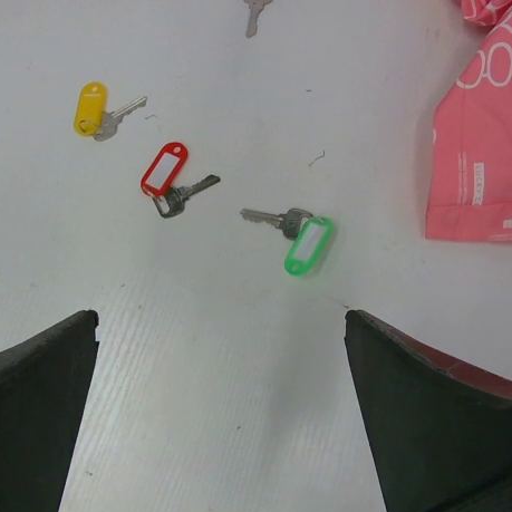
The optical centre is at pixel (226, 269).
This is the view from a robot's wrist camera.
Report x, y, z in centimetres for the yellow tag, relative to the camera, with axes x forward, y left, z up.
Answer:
35.2, 10.7, 14.1
